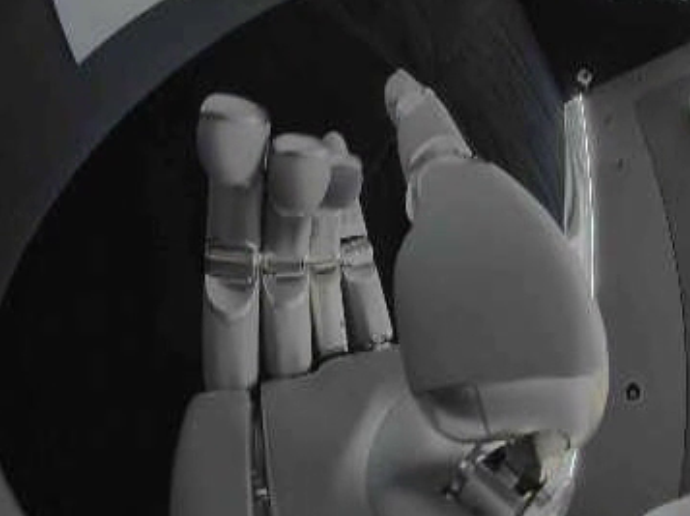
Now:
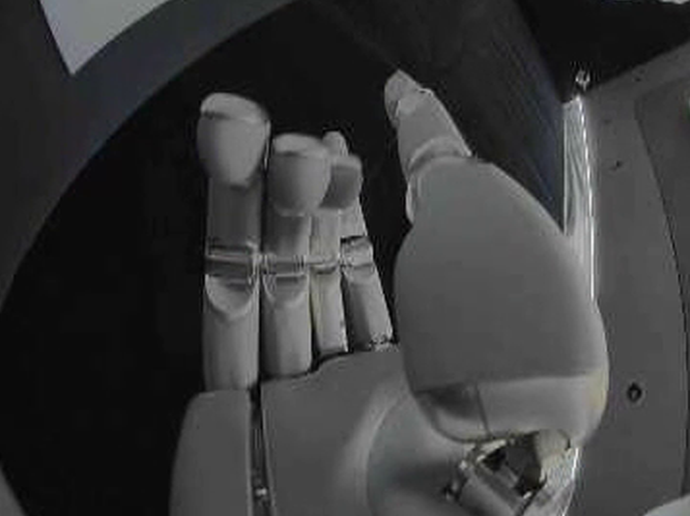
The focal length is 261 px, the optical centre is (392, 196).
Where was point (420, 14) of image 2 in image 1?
[421, 12]
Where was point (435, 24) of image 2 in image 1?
[437, 22]
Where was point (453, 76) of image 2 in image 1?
[454, 74]
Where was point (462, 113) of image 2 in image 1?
[463, 111]
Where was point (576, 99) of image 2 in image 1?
[578, 98]
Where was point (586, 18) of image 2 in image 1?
[588, 17]
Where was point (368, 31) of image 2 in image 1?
[369, 29]
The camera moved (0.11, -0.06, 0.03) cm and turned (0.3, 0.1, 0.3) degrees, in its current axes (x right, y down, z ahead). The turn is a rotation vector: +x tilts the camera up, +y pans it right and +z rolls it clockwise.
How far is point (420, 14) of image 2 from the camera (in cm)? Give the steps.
In image 1: (421, 12)
Lens distortion: too large to triangulate
Depth by eye ~ 96.3 cm
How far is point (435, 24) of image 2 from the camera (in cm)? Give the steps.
In image 1: (437, 22)
Lens distortion: too large to triangulate
Depth by eye ~ 101.9 cm
